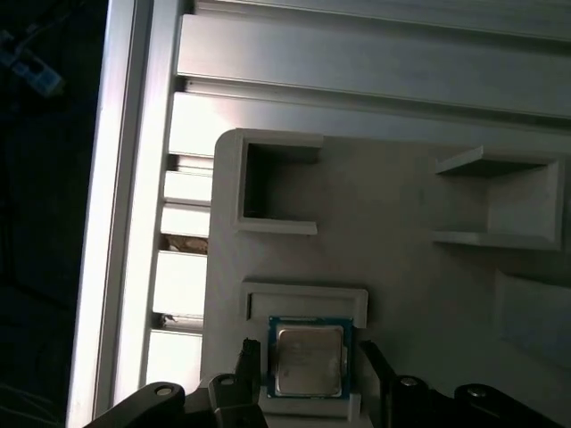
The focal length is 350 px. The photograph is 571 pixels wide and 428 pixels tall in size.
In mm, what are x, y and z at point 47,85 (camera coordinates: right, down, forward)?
(-675, -380, 989)

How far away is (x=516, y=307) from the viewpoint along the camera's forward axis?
6.33 inches

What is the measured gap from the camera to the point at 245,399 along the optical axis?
102mm

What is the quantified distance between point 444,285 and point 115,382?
0.560 feet

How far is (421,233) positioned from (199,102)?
128mm

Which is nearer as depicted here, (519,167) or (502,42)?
(519,167)

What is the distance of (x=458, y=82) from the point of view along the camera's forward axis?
0.18 m

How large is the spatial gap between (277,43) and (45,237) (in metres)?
1.06

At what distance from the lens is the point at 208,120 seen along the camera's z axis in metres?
0.18

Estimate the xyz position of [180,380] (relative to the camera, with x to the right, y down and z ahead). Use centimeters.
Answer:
(-5.3, 8.1, 17.6)

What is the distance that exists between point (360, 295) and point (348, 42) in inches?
4.96

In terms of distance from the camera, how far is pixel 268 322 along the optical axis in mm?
164

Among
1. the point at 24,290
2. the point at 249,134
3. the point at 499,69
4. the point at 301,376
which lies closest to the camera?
the point at 249,134

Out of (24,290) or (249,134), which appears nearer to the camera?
(249,134)

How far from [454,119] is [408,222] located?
0.06 m

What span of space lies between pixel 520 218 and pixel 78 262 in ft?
3.60

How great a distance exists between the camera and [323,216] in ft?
0.56

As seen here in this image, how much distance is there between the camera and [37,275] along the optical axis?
38.90 inches

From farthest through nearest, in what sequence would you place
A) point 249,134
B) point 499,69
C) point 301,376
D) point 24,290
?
point 24,290 → point 499,69 → point 301,376 → point 249,134

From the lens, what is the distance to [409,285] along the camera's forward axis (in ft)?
0.56

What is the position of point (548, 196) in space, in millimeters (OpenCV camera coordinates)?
(101, -9, 135)

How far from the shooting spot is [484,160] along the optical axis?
138 mm
